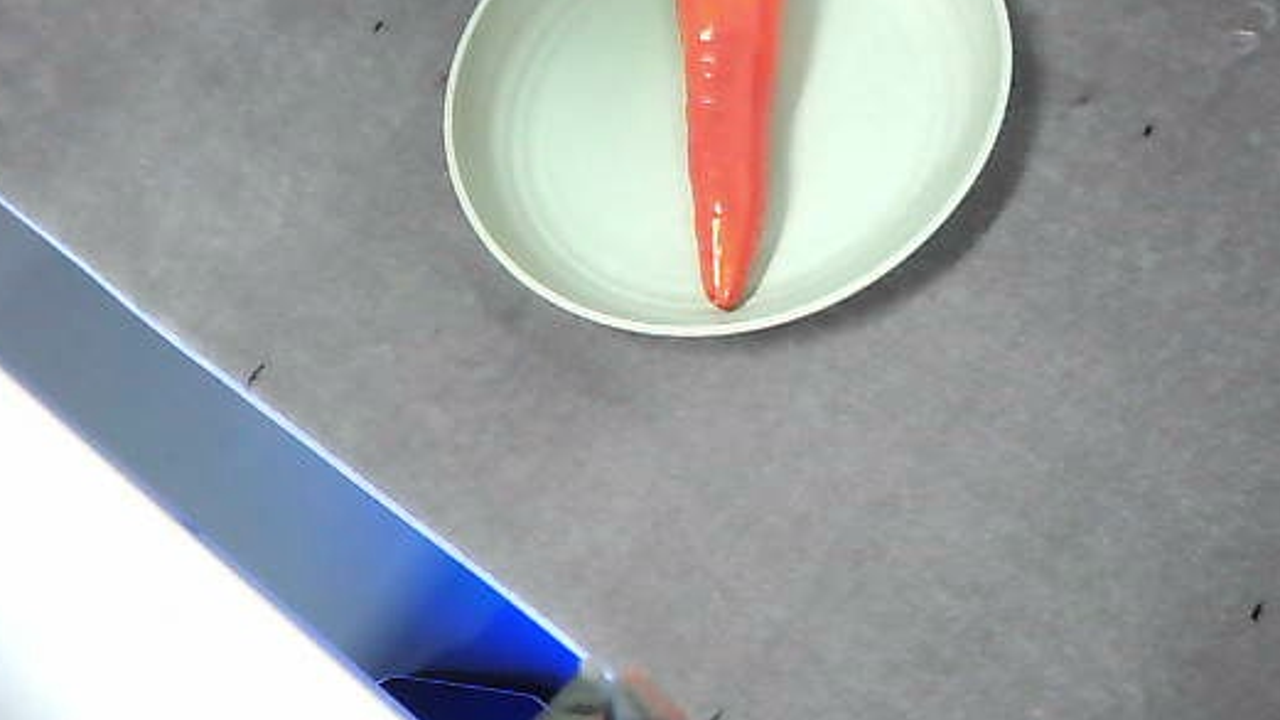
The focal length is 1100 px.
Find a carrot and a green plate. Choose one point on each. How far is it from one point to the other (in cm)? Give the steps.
Carrot: at (733, 89), depth: about 37.7 cm
Green plate: at (888, 79), depth: about 39.8 cm
Offset in the image plane: about 5.9 cm
Depth offset = 39.8 - 37.7 = 2.1 cm
Total distance = sqrt(offset in the image plane^2 + depth offset^2) = sqrt(5.9^2 + 2.1^2) = 6.3 cm
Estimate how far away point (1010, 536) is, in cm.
34.4
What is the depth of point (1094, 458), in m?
0.345
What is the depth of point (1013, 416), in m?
0.355
